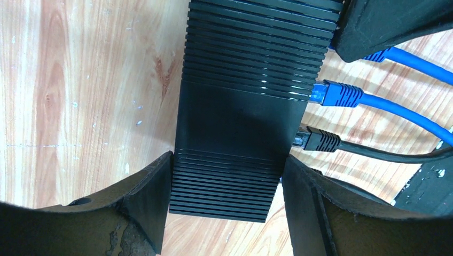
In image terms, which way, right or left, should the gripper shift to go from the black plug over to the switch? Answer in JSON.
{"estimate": "left"}
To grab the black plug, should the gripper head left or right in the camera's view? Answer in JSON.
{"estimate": "right"}
